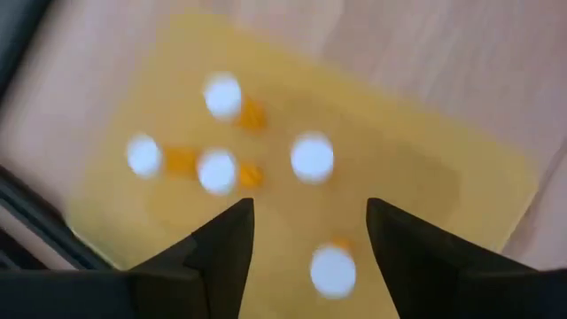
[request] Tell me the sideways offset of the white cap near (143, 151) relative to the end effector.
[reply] 10.7 centimetres left
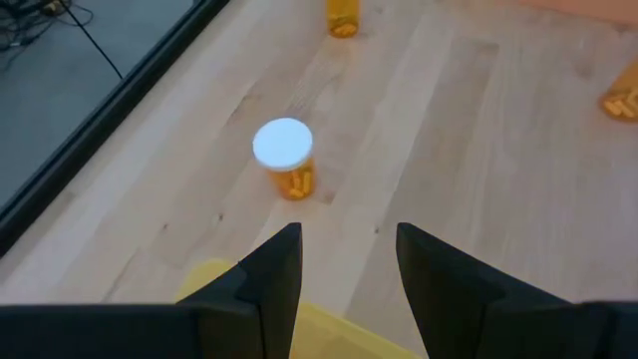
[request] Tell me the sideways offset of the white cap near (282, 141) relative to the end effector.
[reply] 4.0 centimetres left
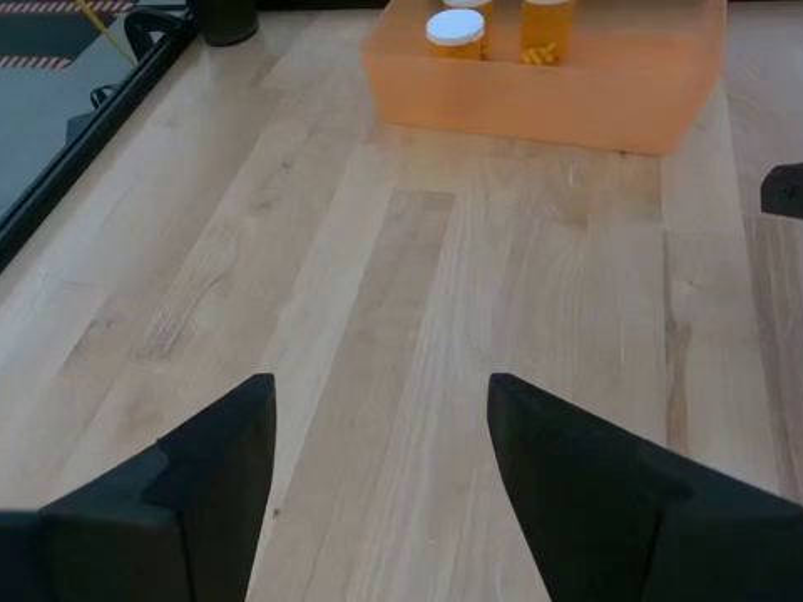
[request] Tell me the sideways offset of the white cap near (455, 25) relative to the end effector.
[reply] 8.2 centimetres right
